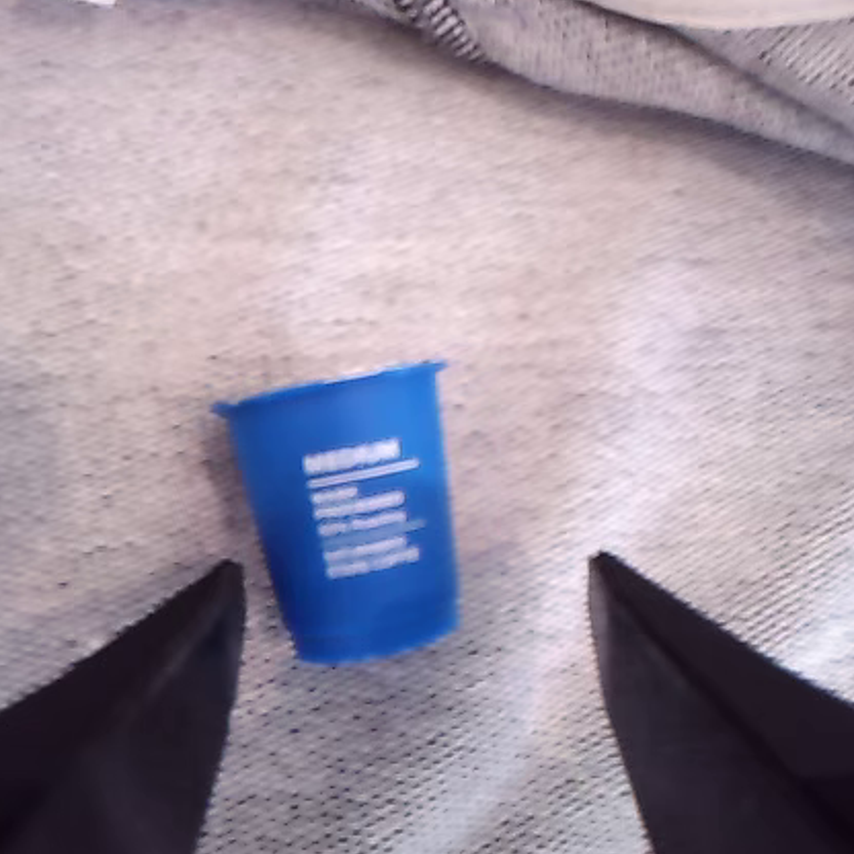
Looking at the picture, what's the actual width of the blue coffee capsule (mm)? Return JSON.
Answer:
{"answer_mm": 26}
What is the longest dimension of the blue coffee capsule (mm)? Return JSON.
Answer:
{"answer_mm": 37}
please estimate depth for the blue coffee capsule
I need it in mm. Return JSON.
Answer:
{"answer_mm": 117}
